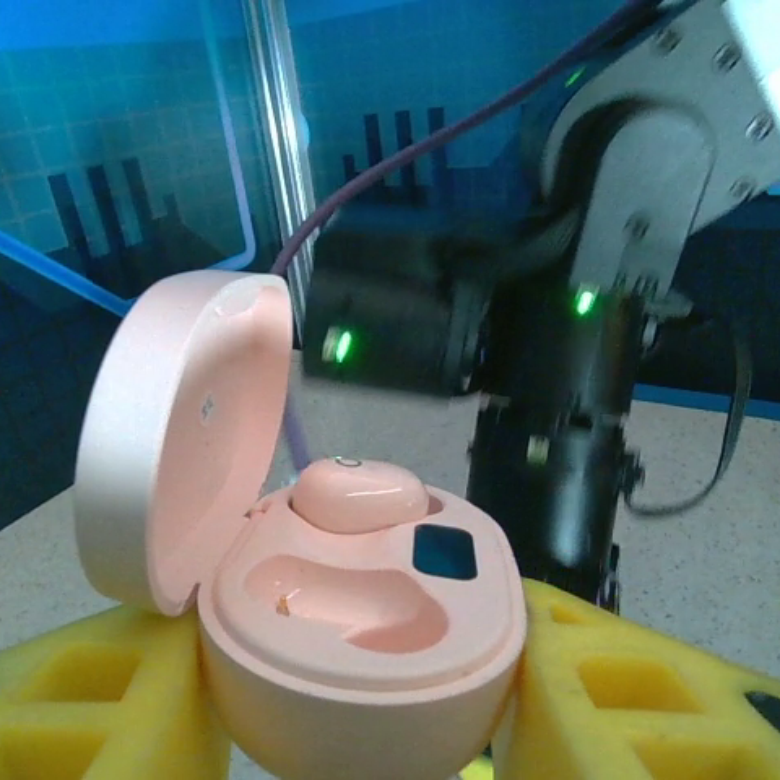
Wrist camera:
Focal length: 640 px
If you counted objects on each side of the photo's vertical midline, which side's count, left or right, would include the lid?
left

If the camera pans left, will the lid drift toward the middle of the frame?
yes

